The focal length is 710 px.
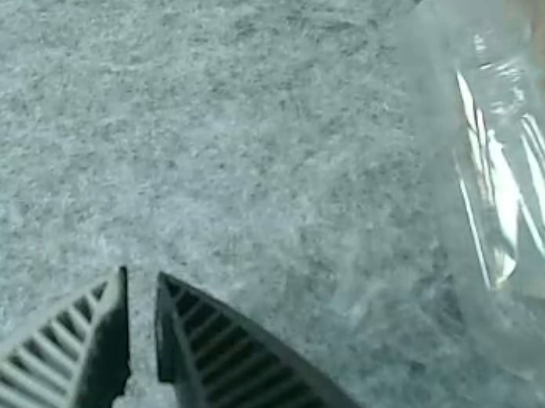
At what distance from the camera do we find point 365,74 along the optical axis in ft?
0.738

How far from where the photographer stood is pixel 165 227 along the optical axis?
20.7cm

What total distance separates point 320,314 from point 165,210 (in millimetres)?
56

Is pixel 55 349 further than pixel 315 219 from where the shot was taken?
No

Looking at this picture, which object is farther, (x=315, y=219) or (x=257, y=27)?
(x=257, y=27)

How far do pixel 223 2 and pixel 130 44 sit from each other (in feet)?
0.119

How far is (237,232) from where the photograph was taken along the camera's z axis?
0.667 feet

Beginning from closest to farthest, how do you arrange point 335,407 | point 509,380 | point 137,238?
point 335,407, point 509,380, point 137,238

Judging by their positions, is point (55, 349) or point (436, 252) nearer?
point (55, 349)

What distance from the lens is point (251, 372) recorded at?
0.332ft

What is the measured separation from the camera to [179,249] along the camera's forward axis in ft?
0.666

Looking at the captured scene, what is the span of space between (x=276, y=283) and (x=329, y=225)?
23 mm

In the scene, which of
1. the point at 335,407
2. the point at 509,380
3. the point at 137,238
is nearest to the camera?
the point at 335,407

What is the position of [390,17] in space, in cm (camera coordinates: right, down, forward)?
(3.9, -6.1, 23.4)

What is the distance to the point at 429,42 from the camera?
0.185 metres

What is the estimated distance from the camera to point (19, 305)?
0.656 ft

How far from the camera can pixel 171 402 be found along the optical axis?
18.1 cm

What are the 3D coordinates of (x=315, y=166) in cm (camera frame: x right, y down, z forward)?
(1.3, -1.1, 21.1)

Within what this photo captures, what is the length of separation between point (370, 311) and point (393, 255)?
0.056 feet

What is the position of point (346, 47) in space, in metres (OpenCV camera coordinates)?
(0.024, -0.051, 0.231)

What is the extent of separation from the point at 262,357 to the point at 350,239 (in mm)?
98

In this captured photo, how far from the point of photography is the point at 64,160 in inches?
8.77

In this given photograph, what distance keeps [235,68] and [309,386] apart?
15.4cm
